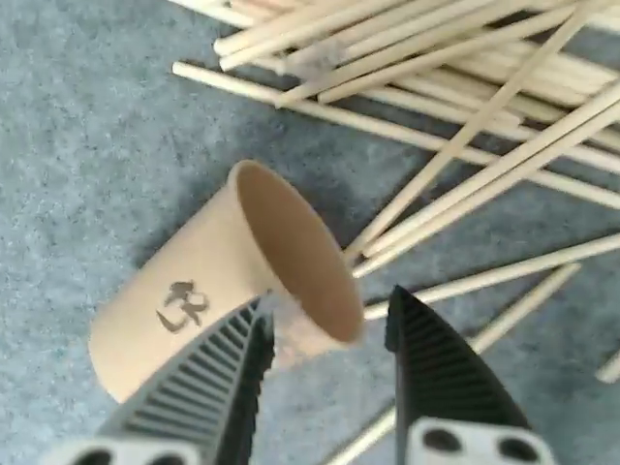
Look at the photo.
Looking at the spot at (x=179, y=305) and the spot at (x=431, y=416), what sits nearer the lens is the spot at (x=431, y=416).
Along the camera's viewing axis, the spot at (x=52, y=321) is 21.7cm out.
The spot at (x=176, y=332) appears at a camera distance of 14.5cm.
